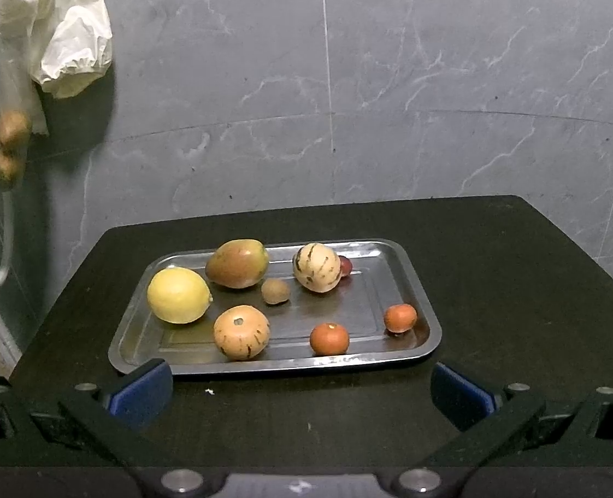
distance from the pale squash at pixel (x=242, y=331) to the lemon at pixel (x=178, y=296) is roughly 0.087 m
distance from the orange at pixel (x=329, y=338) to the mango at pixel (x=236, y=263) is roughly 0.135 m
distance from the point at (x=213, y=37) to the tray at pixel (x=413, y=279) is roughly 0.397 m
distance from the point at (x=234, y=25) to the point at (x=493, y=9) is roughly 0.368 m
